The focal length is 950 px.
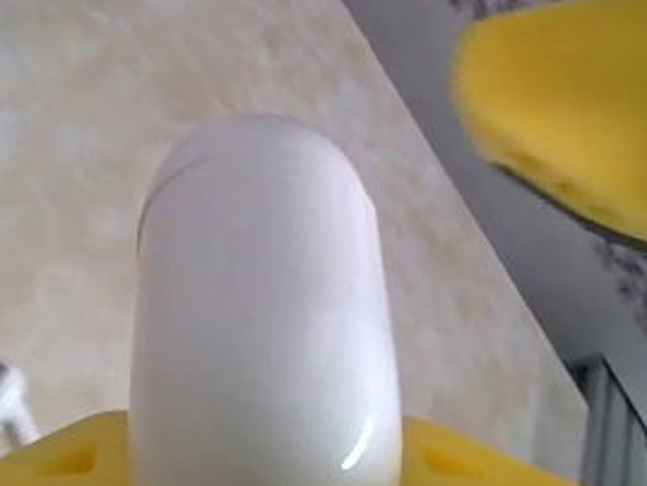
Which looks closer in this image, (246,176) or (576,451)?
(246,176)

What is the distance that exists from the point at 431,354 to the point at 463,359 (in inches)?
1.33

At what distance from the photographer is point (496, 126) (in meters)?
0.182

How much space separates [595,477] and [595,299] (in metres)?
0.133

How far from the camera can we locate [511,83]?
0.182 m

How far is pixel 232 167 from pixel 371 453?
0.084 feet

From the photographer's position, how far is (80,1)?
1.217 feet

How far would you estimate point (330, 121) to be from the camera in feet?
1.682

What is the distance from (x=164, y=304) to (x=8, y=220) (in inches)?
9.67

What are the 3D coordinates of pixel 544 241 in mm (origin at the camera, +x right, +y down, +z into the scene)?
(156, -3, 692)

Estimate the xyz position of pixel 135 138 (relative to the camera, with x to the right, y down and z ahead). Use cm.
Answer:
(-7.4, -4.1, 36.9)

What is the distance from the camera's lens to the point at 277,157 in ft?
0.262

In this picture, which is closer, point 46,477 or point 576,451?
point 46,477

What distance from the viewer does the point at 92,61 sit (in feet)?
1.194

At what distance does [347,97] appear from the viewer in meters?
0.538

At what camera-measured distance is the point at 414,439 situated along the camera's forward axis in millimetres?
83

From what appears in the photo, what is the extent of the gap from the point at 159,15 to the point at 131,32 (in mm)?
28

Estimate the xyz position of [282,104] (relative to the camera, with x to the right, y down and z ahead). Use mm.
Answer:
(-21, -70, 476)

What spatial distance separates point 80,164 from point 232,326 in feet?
0.933

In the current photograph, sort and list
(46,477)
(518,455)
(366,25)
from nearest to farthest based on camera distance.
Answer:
(46,477) → (518,455) → (366,25)

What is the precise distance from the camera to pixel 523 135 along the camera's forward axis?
184mm

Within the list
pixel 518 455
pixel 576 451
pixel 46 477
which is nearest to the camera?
pixel 46 477
